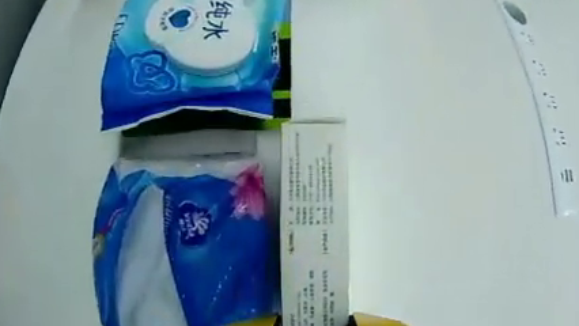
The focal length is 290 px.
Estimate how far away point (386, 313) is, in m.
0.173
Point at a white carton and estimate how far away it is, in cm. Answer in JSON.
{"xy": [314, 258], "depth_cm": 11.3}
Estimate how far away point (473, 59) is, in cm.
21.5
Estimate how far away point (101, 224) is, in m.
0.116
